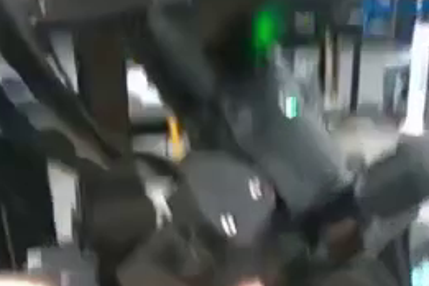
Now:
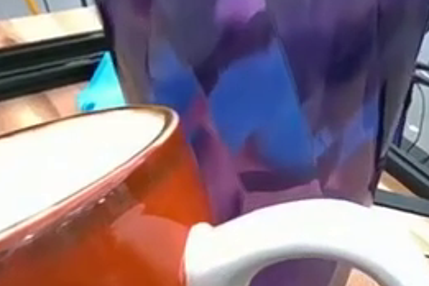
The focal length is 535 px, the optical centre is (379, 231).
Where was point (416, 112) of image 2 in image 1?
out of view
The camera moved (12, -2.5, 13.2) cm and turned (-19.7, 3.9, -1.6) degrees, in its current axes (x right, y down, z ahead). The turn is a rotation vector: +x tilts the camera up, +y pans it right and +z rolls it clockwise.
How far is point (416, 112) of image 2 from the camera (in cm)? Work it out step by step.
Same point in image 1: out of view, so can't triangulate
Depth by eye: about 232.8 cm
